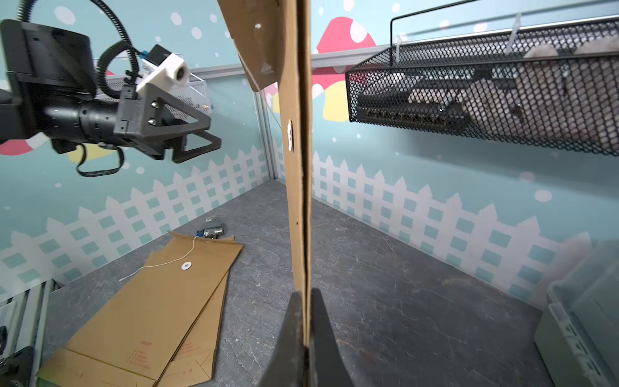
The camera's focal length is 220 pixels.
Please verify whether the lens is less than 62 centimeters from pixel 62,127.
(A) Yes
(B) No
(A)
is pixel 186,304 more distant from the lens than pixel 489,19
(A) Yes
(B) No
(A)
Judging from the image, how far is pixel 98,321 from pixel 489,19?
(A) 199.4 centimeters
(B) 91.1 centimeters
(B)
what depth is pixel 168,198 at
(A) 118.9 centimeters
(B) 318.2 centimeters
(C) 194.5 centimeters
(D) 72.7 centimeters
(D)
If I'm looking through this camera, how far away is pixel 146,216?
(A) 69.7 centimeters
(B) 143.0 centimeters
(A)
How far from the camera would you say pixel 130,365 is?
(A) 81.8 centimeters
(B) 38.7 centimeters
(B)
